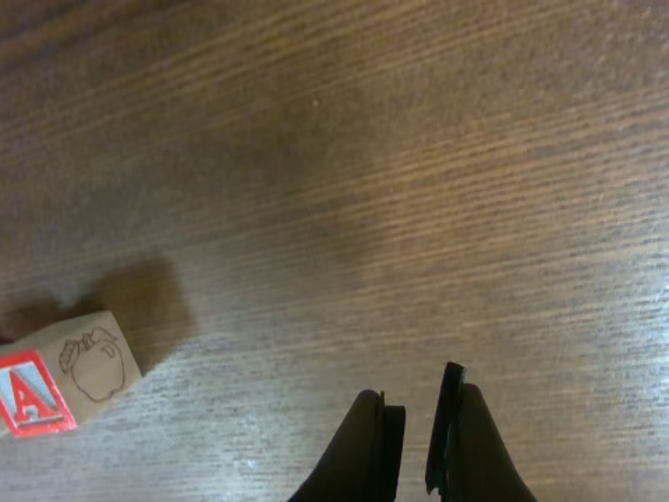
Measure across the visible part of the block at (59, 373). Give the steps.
Actual span: about 3.6 cm
Edge pixels: (39, 332), (85, 423)
Span in pixels = sqrt((85 - 39)^2 + (423 - 332)^2) = 102 px
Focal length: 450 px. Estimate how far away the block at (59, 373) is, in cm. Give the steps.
Distance = focal length * actual span / span in pixels = 450 * 3.6 / 102 = 15.9 cm
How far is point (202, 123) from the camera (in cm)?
14.1
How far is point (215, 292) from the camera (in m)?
0.16
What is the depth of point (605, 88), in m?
0.12
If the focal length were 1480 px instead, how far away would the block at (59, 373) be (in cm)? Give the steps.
Distance = focal length * actual span / span in pixels = 1480 * 3.6 / 102 = 52.2 cm
